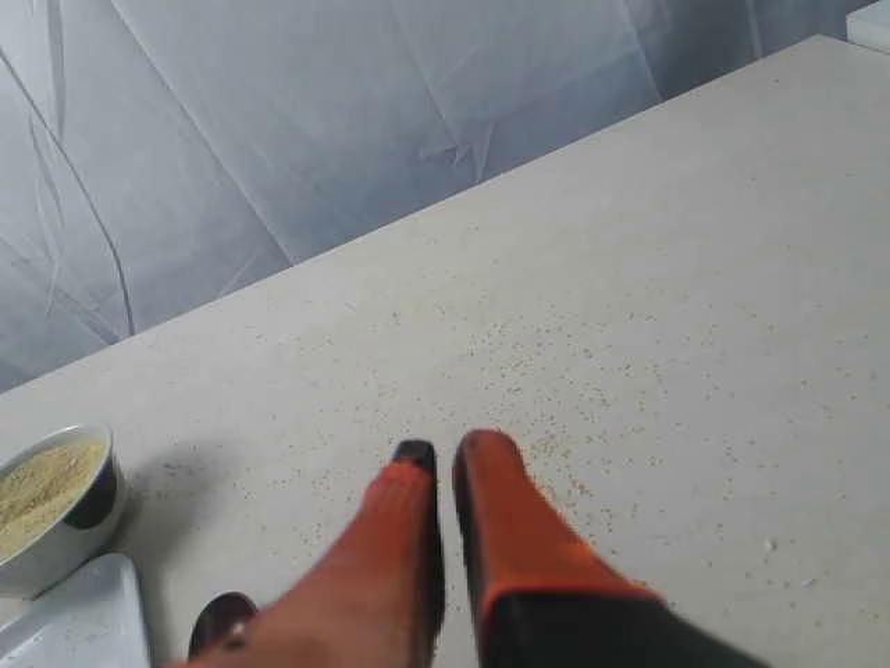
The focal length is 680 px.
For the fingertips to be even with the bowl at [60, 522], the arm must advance 24.1 cm.
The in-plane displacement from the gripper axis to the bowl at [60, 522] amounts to 22.5 cm left and 18.9 cm down.
